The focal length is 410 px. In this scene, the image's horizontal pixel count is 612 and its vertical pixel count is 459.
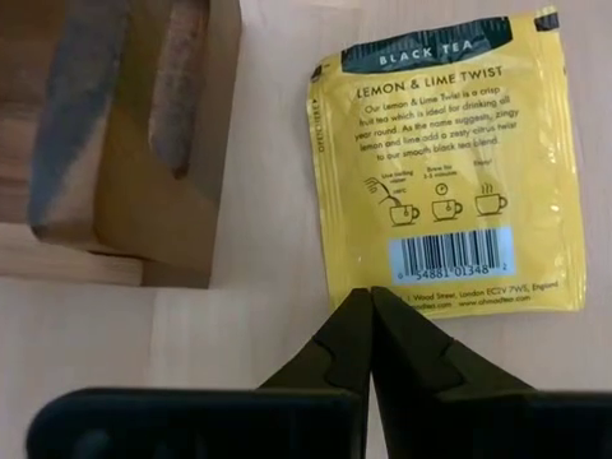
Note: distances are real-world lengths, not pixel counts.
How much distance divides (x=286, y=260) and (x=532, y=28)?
0.279 ft

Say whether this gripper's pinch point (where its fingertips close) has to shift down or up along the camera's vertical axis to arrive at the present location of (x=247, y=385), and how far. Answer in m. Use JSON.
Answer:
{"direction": "down", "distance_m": 0.018}

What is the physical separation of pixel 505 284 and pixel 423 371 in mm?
48

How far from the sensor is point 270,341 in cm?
10.3

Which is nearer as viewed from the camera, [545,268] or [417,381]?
[417,381]

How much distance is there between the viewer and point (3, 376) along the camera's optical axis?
10.2cm

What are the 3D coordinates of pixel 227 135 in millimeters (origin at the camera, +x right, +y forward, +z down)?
(-20, 109, -24)

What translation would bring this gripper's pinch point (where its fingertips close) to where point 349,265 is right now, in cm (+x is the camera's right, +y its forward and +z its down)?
(-0.7, -0.5, -1.1)

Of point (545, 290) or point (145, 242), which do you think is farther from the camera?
point (545, 290)

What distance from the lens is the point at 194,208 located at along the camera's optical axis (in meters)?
0.089

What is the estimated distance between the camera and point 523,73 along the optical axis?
3.91 inches

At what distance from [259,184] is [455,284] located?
0.183ft

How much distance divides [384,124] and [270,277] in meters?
0.048

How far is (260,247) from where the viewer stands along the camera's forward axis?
106 mm

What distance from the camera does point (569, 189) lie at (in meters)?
0.099

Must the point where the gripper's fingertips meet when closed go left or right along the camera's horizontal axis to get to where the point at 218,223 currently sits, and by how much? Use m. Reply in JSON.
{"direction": "left", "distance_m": 0.040}

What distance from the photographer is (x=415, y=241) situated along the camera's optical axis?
0.100 m

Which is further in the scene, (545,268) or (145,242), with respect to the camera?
(545,268)

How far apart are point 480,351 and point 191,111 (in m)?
0.089

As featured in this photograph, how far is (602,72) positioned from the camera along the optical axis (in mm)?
112

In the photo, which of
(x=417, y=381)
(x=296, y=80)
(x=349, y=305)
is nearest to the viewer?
(x=417, y=381)

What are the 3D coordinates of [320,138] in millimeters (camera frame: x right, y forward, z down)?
(4, 106, -23)

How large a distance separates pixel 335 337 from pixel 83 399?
0.148ft

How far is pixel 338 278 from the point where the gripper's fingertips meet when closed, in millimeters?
13

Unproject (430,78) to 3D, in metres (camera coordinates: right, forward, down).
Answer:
(0.031, 0.101, -0.038)

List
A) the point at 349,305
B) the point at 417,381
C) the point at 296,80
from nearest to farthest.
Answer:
the point at 417,381
the point at 349,305
the point at 296,80

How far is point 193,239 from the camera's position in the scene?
90mm
